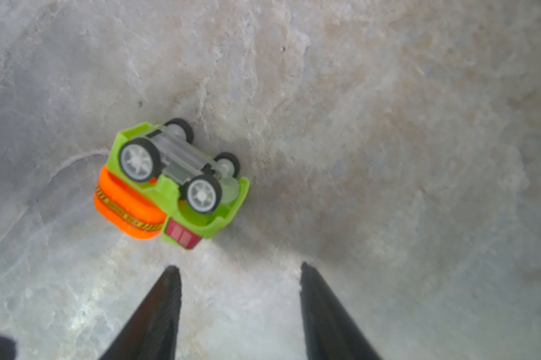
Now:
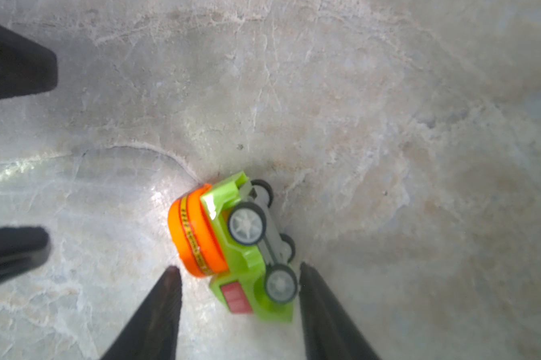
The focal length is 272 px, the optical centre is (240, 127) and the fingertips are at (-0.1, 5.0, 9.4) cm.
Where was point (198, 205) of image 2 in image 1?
[106, 174]
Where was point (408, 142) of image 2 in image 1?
out of view
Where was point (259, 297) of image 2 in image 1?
[191, 219]
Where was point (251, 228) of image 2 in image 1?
[143, 160]
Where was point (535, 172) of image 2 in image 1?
out of view
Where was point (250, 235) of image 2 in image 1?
[148, 167]
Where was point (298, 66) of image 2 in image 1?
out of view
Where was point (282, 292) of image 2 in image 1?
[207, 200]
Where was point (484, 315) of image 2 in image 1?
[453, 95]
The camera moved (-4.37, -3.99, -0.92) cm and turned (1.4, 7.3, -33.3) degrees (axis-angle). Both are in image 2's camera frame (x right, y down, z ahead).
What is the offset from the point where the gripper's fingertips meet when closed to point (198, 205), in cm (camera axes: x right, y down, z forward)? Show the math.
Same point in image 1: (106, 174)
Lens distortion: small
Corrected for the turn = (106, 174) rotated by (-1.4, -7.3, 33.3) degrees = (55, 86)
Disparity in x = 55 − 198 = -143 px
Pixels from centre = 55 − 240 = -185 px
Depth = (focal length × move right − pixels from centre × move ahead) / disparity = (272 × (-4.37) − (-185) × (-0.92)) / (-143) = (-1188.64 − 170.2) / (-143) = -1358.84 / (-143) = 9.5 cm
Right of the camera = (x − centre x) × depth / focal length = (198 − 240) × 9.5 / 272 = -1.5 cm
Down from the camera = (y − centre y) × depth / focal length = (205 − 127) × 9.5 / 272 = 2.7 cm
From the fingertips = (right, down, depth) − fingertips = (-1.5, 2.7, 9.5) − (-0.1, 5.0, 9.4) = (-1.4, -2.3, 0.1) cm
If I closed now, would that point be between the fingertips? no
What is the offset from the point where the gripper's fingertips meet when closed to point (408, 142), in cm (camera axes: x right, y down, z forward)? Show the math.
Same point in image 1: out of view, so can't triangulate
Depth ≈ 10.8 cm
Right of the camera = (x − centre x) × depth / focal length = (408 − 240) × 10.8 / 272 = 6.7 cm
Down from the camera = (y − centre y) × depth / focal length = (142 − 127) × 10.8 / 272 = 0.6 cm
From the fingertips = (right, down, depth) − fingertips = (6.7, 0.6, 10.8) − (-0.1, 5.0, 9.4) = (6.8, -4.4, 1.4) cm
If I closed now, would that point be between the fingertips? no
